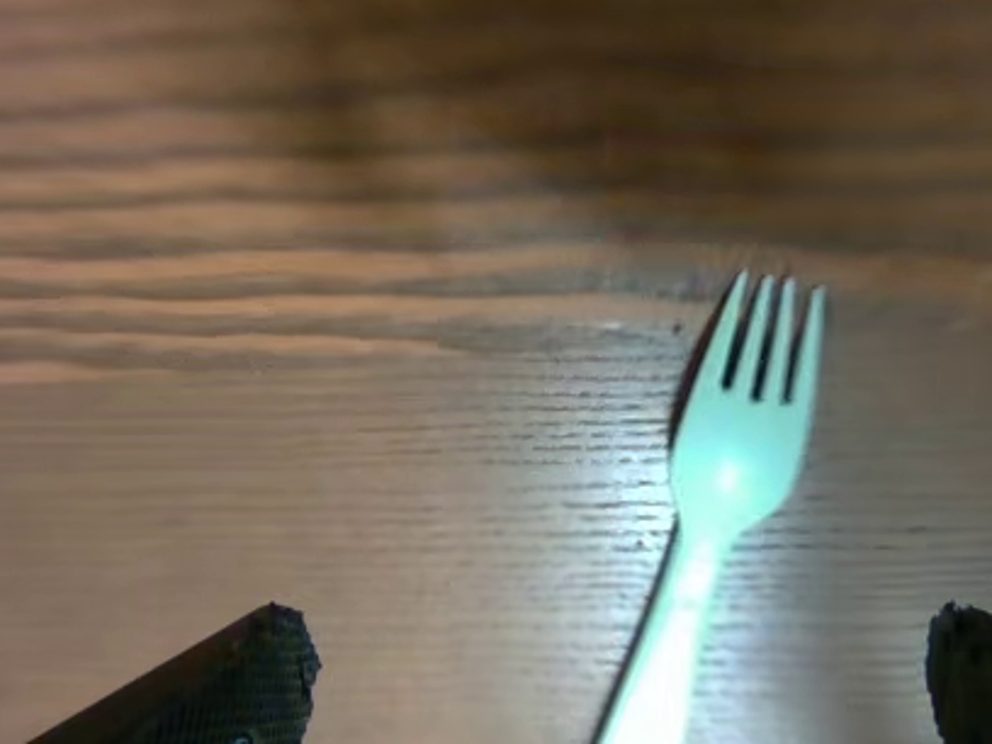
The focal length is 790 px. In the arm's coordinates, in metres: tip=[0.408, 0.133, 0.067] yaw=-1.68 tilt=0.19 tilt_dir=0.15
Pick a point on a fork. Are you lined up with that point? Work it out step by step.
Fork: at (716, 497)
Spot straight below the gripper: (626, 429)
Offset right in the picture ≈ 0.018 m
Offset up in the picture ≈ -0.010 m
Picture right, in the arm's axes = (cos(yaw), sin(yaw)) = (cos(-1.68), sin(-1.68)) = (-0.109, -0.994)
Picture up, in the arm's axes = (-sin(yaw), cos(yaw)) = (0.994, -0.109)
Move = offset right * picture right + offset up * picture up = 0.018 * (-0.109, -0.994) + (-0.010) * (0.994, -0.109) = (-0.012, -0.017) m
Goal = tip + move = (0.408, 0.133) + (-0.012, -0.017) = (0.396, 0.116) m
Length of the move = sqrt((-0.012)^2 + (-0.017)^2) = 0.021 m
Lined up (within 0.02 m)? 0.021 >= 0.02, so no
